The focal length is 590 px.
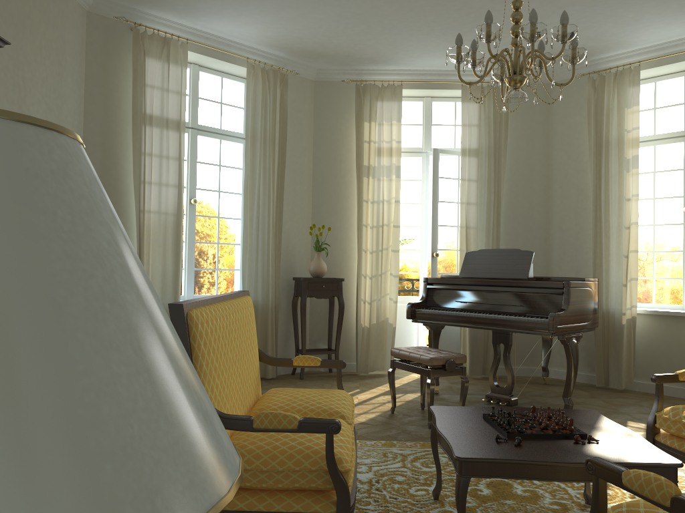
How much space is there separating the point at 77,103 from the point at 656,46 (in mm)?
5687

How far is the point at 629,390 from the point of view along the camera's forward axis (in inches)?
247

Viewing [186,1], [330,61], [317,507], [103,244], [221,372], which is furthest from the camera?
[330,61]

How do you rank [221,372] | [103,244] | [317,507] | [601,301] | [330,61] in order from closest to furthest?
1. [103,244]
2. [317,507]
3. [221,372]
4. [601,301]
5. [330,61]

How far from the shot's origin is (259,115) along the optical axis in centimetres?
637

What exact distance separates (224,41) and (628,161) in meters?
4.39

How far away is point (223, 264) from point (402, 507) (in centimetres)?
414

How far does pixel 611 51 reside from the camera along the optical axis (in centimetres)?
633

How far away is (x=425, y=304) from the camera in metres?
5.82

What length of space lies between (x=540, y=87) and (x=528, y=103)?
0.24 metres

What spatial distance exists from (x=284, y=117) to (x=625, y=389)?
472 cm

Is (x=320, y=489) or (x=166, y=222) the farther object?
(x=166, y=222)

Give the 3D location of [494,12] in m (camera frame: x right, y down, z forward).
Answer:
(1.39, -2.24, 5.43)

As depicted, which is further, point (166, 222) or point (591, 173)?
point (591, 173)

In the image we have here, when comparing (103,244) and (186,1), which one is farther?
(186,1)

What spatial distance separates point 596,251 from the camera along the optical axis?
638 centimetres

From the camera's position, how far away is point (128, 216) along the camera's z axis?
5562mm

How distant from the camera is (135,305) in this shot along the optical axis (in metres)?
0.26

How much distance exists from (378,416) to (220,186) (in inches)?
125

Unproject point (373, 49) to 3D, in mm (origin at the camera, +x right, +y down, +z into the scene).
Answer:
(335, -2235, 6385)

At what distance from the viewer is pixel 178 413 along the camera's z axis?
26 centimetres

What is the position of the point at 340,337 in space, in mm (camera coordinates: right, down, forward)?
(-26, 919, 6710)

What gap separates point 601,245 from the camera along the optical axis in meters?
6.41
